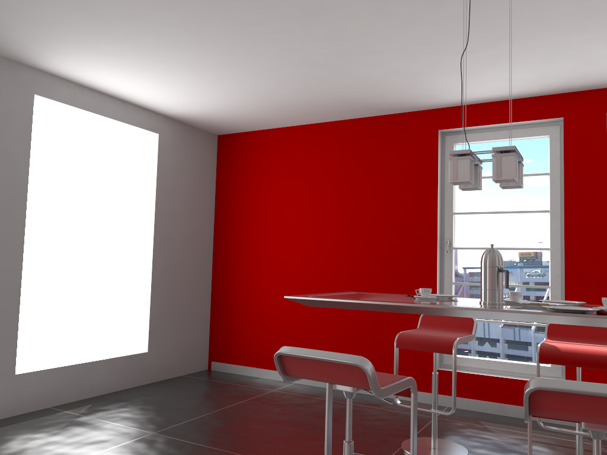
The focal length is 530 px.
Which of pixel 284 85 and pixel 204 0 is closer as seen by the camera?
pixel 204 0

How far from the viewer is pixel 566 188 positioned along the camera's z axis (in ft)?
13.6

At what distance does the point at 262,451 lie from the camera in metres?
3.25

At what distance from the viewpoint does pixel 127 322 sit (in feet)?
16.9

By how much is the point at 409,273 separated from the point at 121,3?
313cm

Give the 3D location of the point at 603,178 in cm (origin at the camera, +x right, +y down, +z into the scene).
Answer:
(230, -38, 403)

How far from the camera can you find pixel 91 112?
4.47 m

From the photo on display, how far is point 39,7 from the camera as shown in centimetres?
304

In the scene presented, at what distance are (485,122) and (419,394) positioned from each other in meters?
2.42

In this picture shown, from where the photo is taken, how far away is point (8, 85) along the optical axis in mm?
3829

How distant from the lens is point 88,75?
4138 mm

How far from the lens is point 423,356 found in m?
4.60

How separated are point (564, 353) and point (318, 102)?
282 cm

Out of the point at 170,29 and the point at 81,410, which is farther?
the point at 81,410

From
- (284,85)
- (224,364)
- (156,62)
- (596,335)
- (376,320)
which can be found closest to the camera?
(596,335)

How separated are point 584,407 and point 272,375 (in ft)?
13.5

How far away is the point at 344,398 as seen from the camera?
464cm

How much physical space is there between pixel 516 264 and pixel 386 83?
1852 mm

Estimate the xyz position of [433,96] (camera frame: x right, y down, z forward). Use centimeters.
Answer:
(108, -110, 439)

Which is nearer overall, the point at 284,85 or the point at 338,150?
the point at 284,85

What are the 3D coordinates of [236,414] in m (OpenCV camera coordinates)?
(-0.52, 1.44, 4.05)

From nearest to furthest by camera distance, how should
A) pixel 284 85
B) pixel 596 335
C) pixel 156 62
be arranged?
pixel 596 335
pixel 156 62
pixel 284 85

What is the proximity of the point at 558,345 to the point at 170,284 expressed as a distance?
358 cm
